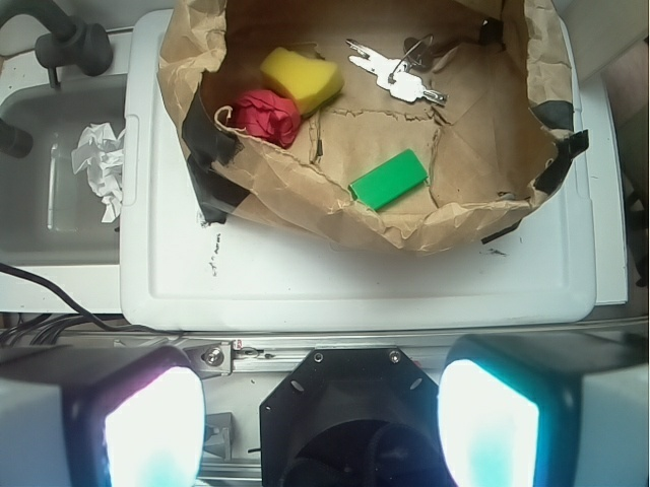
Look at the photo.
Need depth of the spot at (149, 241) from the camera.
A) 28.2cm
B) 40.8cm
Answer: A
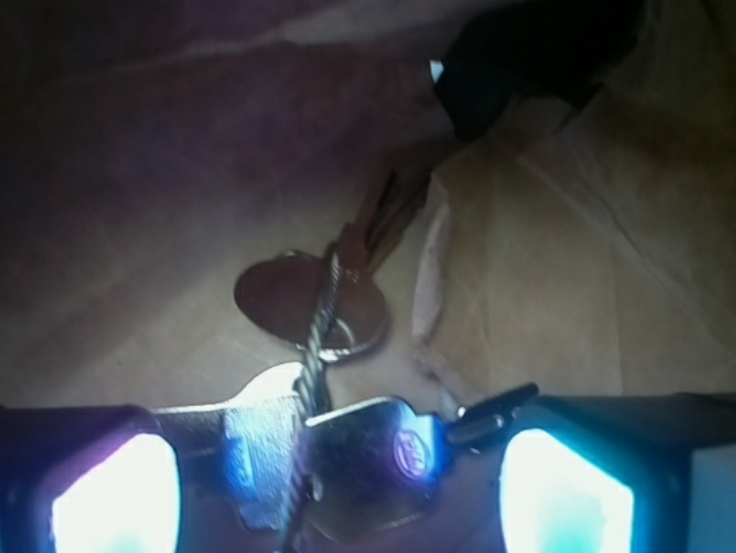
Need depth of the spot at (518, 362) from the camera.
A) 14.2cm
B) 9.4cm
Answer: B
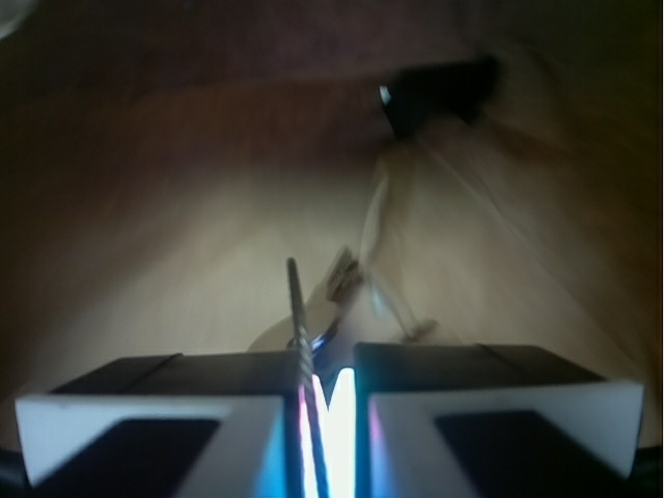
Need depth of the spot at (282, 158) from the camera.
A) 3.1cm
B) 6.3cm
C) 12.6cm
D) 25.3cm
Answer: C
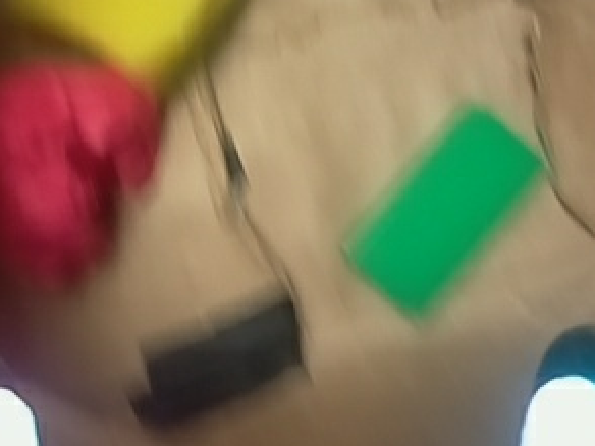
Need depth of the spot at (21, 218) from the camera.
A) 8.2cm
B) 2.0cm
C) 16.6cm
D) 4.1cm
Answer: C
